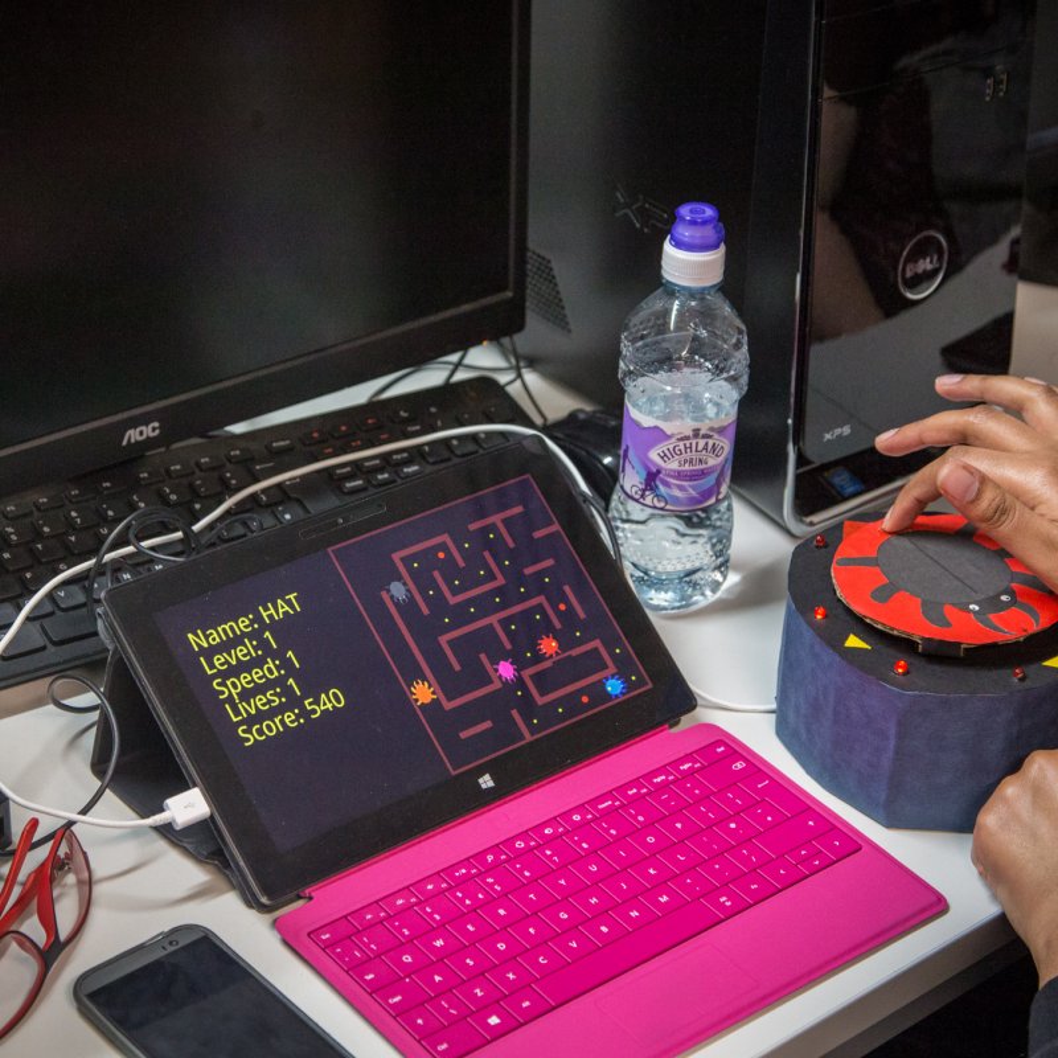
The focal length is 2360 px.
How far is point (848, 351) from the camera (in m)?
1.35
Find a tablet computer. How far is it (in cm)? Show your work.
Position in the image: (392, 664)
Endpoints: (165, 732), (630, 593)
Size in the image = sqrt((630 - 165)**2 + (732 - 593)**2) = 485 px
Real size ~ 24.6 cm
Depth = focal length * real size / size in the image = 2360 * 24.6 / 485 = 119.7 cm
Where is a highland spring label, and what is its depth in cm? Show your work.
Position in the image: (676, 462)
Endpoints: (620, 460), (730, 463)
Size in the image = sqrt((730 - 620)**2 + (463 - 460)**2) = 110 px
Real size ~ 6.0 cm
Depth = focal length * real size / size in the image = 2360 * 6.0 / 110 = 128.7 cm
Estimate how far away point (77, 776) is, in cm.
121.6
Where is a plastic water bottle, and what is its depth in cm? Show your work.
Position in the image: (681, 421)
Endpoints: (669, 611), (693, 203)
Size in the image = sqrt((693 - 669)**2 + (611 - 203)**2) = 409 px
Real size ~ 23.6 cm
Depth = focal length * real size / size in the image = 2360 * 23.6 / 409 = 136.2 cm
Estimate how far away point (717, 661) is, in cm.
130.4
